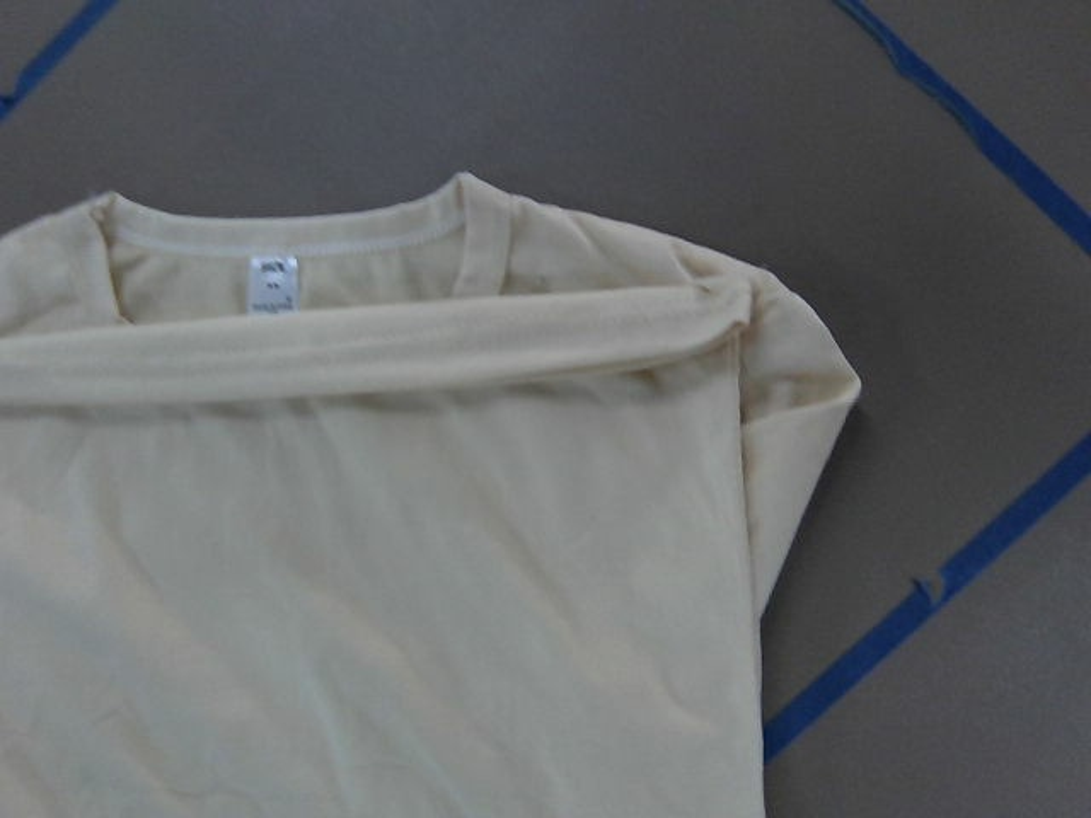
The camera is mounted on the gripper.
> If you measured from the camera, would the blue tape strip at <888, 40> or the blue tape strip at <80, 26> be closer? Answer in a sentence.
Comparing how far the blue tape strip at <888, 40> and the blue tape strip at <80, 26> are from the camera, the nearer is the blue tape strip at <888, 40>.
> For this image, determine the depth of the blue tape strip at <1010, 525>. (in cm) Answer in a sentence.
The range from the camera to the blue tape strip at <1010, 525> is 27.2 cm.
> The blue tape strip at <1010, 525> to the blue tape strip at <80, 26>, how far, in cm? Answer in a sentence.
The segment joining the blue tape strip at <1010, 525> and the blue tape strip at <80, 26> has a length of 41.9 cm.
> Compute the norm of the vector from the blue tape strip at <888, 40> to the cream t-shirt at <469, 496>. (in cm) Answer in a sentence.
The estimated distance from the cream t-shirt at <469, 496> to the blue tape strip at <888, 40> is 22.9 cm.
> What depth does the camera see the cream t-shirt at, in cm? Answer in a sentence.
The cream t-shirt appears at a camera distance of 29.4 cm.
